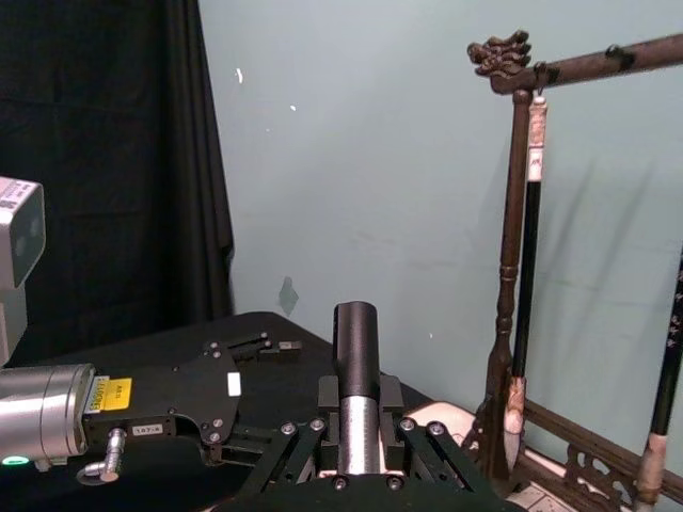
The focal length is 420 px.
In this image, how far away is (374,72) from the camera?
0.52 meters

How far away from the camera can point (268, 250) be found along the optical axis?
0.80m

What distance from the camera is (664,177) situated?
0.996 feet

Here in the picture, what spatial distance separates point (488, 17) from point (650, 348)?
324 mm

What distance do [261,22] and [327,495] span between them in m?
0.78

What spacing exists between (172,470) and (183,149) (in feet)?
2.08

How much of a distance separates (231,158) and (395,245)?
50.3 centimetres

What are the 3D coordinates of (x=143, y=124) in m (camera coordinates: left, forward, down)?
(0.390, 0.832, -0.263)

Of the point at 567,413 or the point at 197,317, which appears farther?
the point at 197,317

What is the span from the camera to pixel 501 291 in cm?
30.6

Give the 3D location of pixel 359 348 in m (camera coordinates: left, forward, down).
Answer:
(-0.008, 0.167, 0.037)

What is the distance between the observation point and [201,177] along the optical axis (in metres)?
0.86

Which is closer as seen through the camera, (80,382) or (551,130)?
(80,382)

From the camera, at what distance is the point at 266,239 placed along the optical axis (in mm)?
804

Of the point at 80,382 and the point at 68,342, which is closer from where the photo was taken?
the point at 80,382

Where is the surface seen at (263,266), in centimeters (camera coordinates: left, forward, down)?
(15.0, 83.1, 2.0)

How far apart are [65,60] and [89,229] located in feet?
0.99

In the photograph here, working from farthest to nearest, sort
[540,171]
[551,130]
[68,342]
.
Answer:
[68,342], [551,130], [540,171]

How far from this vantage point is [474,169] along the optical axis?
43.1cm

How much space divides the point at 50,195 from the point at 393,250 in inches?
24.67

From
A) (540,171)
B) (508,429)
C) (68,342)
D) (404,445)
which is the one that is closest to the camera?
(404,445)

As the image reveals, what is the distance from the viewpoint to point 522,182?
27.8 cm

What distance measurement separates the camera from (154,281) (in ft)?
2.90
